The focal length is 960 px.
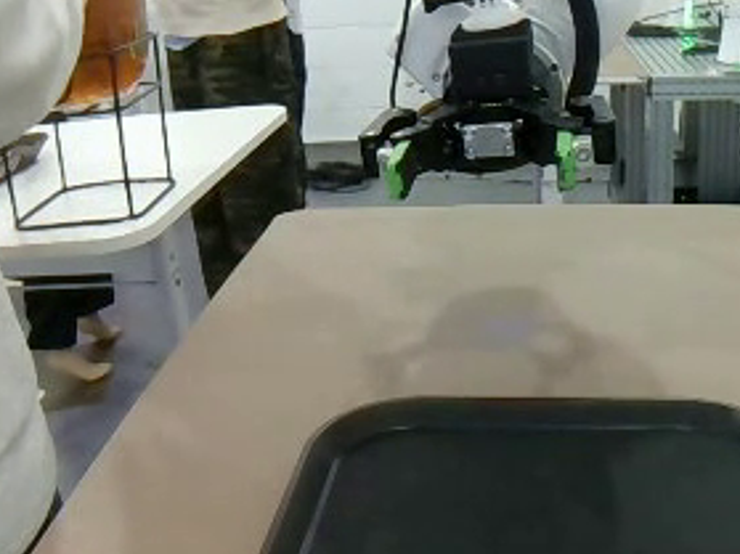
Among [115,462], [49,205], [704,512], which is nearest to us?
[704,512]

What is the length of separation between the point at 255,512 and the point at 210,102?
1.864 m

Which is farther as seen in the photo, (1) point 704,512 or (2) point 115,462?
(2) point 115,462

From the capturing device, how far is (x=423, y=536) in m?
0.464

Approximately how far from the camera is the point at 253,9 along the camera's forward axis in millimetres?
2199

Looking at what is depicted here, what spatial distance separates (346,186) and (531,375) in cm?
321.5

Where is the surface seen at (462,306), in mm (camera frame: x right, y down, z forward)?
(69, 22, 717)

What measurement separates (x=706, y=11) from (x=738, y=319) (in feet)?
7.450

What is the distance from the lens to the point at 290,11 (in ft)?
7.844

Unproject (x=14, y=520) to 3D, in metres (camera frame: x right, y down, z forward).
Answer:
(-0.220, 0.145, 0.549)

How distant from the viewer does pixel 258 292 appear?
77.4cm

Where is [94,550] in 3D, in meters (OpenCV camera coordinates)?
(-0.148, 0.141, 0.479)

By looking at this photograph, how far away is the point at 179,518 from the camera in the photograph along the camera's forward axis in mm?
500

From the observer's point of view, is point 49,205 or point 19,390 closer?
point 19,390

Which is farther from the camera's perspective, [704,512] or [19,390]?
[19,390]

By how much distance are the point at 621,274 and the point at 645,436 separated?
24.2cm

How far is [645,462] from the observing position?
50.1 centimetres

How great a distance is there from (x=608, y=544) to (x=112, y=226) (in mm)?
647

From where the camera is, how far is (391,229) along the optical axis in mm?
878

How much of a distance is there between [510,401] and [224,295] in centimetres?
30.3

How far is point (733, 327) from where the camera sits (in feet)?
2.107

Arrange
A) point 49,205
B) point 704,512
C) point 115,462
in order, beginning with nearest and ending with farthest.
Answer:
point 704,512
point 115,462
point 49,205

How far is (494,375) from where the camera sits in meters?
0.614
